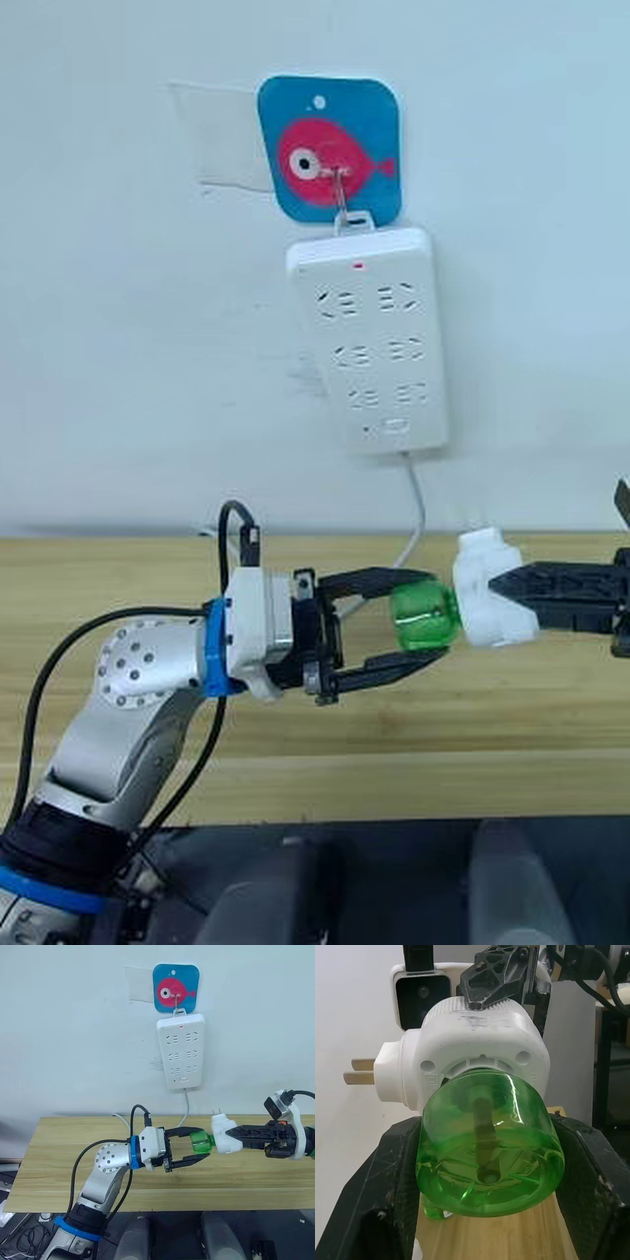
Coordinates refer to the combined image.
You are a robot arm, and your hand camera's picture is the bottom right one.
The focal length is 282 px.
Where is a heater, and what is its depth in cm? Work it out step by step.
Pixel: (476, 1052)
Edges: (373, 1064), (542, 1040)
Size in pixels = √((542 - 373)² + (1064 - 1040)²) = 171 px
Real size ≈ 6.7 cm
Distance from the camera = focal length × real size / size in pixels = 282 × 6.7 / 171 = 11.0 cm
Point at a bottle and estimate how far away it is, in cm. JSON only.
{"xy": [486, 1151], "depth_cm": 7.4}
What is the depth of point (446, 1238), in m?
0.319
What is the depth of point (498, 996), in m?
0.119
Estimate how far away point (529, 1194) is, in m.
0.078
